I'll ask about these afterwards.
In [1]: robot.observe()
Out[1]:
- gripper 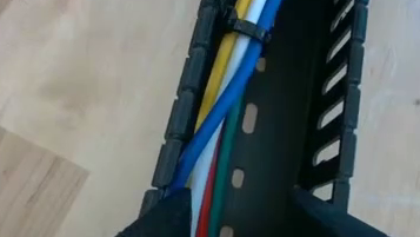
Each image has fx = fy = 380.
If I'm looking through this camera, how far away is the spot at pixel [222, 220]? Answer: 0.128 metres
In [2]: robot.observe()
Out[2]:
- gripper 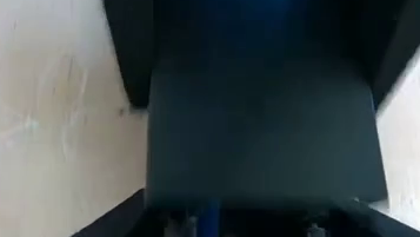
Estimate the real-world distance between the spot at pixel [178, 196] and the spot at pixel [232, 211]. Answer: 0.014 metres
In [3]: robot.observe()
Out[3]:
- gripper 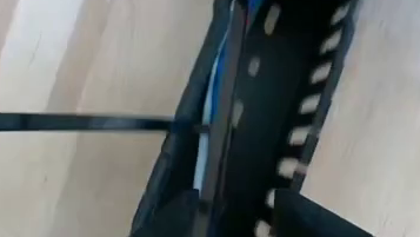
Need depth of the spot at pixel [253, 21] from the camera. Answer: 0.187 metres
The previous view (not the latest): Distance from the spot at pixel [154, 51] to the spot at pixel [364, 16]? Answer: 0.050 metres
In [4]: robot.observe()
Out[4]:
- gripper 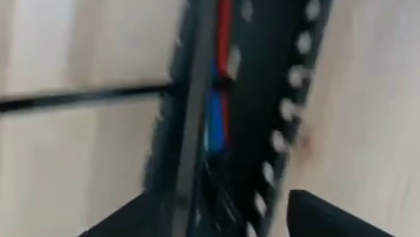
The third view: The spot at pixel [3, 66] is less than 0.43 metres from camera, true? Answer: yes
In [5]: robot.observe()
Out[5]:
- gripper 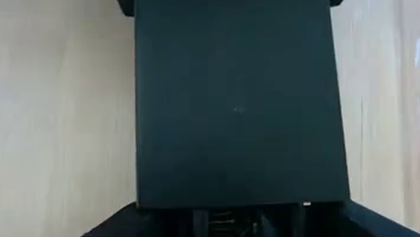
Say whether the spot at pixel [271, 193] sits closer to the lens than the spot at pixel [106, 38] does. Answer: yes
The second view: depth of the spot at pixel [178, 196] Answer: 0.077 metres
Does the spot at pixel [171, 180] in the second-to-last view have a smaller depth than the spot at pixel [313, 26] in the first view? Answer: no
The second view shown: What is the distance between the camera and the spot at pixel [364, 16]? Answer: 0.093 metres
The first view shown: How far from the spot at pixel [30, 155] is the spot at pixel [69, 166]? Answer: 0.015 metres
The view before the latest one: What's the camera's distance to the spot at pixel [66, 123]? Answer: 0.195 metres
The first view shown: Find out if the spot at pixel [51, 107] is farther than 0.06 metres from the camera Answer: yes
